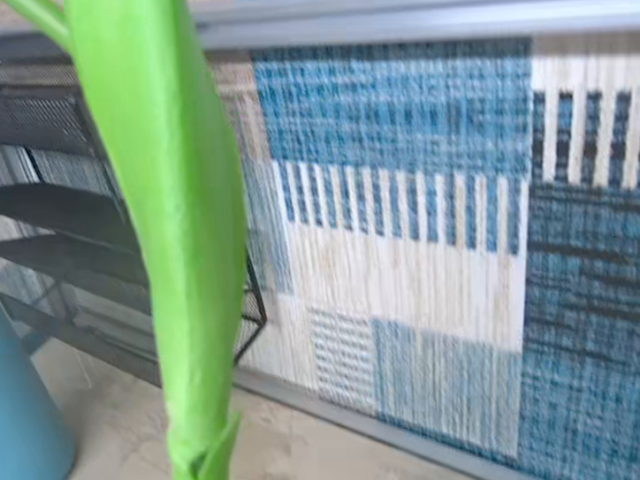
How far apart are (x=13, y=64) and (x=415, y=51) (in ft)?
1.409

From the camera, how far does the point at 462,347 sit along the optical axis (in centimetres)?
55.3

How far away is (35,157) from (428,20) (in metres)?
0.546

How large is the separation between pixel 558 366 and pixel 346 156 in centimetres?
22.7

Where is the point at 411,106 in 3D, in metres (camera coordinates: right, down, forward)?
(0.062, -0.091, 0.467)

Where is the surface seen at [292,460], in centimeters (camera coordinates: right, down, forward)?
(-3.1, 20.2, 58.4)

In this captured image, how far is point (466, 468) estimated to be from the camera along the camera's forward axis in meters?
0.578

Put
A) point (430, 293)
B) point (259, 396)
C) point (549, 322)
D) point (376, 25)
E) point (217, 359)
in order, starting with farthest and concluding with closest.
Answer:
point (259, 396) > point (430, 293) > point (549, 322) > point (376, 25) > point (217, 359)

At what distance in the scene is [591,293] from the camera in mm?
476

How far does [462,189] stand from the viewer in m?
0.482

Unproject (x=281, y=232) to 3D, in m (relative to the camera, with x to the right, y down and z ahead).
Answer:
(-0.042, -0.006, 0.593)

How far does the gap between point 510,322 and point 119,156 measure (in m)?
0.482

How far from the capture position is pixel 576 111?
0.418 metres

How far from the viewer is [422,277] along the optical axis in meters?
0.538

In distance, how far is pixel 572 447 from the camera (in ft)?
1.787

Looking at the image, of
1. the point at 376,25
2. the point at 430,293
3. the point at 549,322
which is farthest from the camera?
the point at 430,293

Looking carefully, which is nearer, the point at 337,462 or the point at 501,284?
the point at 501,284

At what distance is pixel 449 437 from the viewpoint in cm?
60.6

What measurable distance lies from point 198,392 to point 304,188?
0.480 m

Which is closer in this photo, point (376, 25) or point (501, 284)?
point (376, 25)

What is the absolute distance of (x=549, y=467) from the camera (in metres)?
0.566

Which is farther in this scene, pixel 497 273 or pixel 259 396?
pixel 259 396

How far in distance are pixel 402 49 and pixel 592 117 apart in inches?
4.93
